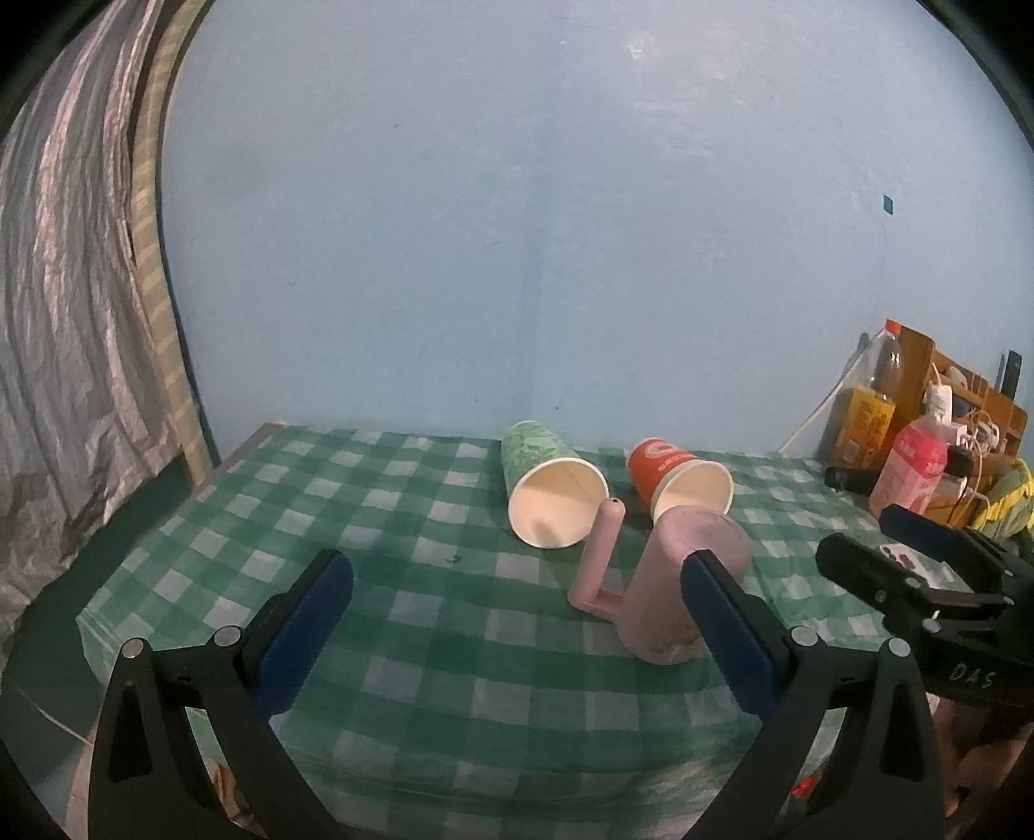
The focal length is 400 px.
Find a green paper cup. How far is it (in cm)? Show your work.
Pixel: (549, 481)
Endpoints: (511, 527), (573, 450)
Size in pixels = √((573 − 511)² + (527 − 450)²) = 99 px
Physical size ≈ 8.1 cm
Depth = focal length × physical size / size in pixels = 400 × 8.1 / 99 = 32.7 cm
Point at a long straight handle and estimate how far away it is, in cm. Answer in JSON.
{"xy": [599, 562], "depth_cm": 25.5}
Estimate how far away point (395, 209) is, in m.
0.385
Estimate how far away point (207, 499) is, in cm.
32.2
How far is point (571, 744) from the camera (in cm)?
17.7
